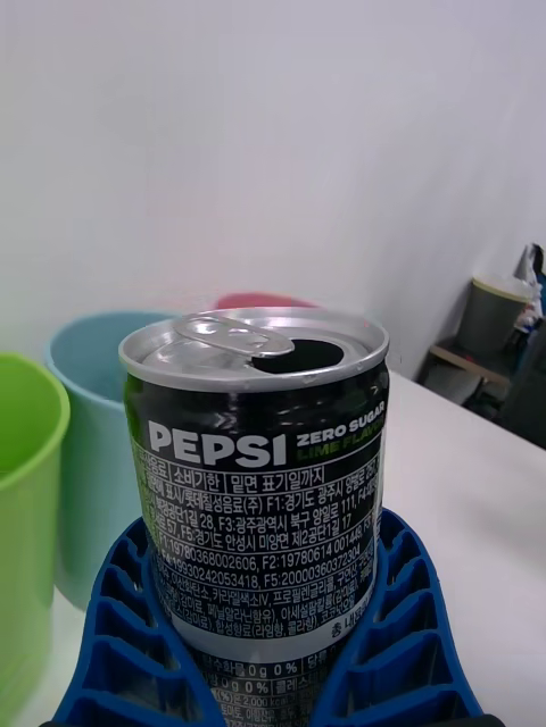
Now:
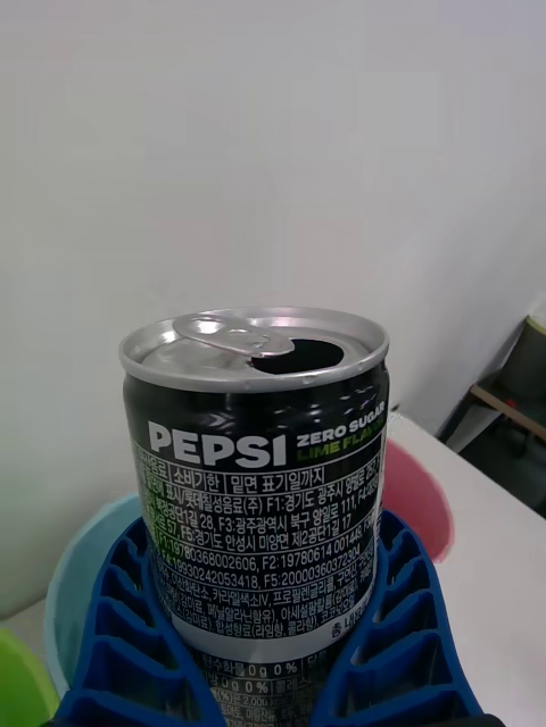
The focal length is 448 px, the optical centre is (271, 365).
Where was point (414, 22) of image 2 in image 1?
out of view
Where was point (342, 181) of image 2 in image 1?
[259, 108]
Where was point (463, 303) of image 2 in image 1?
[399, 249]
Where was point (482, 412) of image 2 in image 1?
[449, 379]
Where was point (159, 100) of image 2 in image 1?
[103, 21]
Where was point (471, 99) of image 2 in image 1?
[360, 49]
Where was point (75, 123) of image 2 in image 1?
[43, 31]
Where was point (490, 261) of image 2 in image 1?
[416, 209]
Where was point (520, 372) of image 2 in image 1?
[474, 330]
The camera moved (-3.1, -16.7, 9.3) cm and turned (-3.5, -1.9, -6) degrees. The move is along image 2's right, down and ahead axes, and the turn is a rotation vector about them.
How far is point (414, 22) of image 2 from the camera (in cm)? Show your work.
In image 1: out of view, so can't triangulate
Depth: about 37.2 cm
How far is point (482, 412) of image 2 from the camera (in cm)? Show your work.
In image 1: (449, 379)
Lens distortion: small
Without the rotation = (449, 379) rotated by (3.5, 1.9, 6) degrees = (465, 371)
Shift in y = 371 - 412 = -41 px
Pixels from centre = 371 - 365 = 6 px
Depth = (focal length * move down - pixels from centre * move ahead) / shift = (448 * (-16.7) - 6 * 9.3) / (-41) = (-7481.6 - 55.8) / (-41) = -7537.4 / (-41) = 183.8 cm
